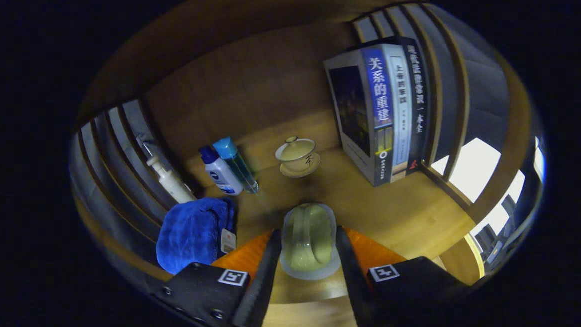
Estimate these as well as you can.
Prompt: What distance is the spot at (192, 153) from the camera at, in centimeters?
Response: 38.7

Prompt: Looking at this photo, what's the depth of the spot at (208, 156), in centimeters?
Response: 31.3

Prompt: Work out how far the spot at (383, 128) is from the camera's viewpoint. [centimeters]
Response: 19.5

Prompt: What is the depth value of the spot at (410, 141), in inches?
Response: 8.2

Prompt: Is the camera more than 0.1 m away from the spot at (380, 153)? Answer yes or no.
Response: Yes.

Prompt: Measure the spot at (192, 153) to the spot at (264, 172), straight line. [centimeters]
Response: 21.0

